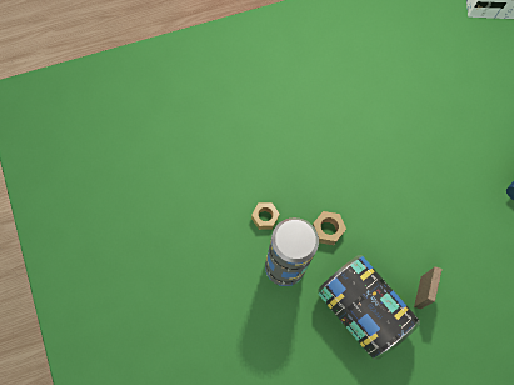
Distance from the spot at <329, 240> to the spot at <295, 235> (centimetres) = 13.2
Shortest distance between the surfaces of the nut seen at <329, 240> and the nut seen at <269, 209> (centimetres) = 4.7
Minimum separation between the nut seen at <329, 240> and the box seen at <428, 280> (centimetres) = 11.6
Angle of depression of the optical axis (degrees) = 69
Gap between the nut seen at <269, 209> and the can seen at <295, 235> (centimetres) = 2.9
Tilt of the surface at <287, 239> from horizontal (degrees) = 0
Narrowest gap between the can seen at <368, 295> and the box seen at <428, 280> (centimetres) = 2.1
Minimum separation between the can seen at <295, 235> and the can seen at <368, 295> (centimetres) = 2.6
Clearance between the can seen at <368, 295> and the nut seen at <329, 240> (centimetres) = 3.4
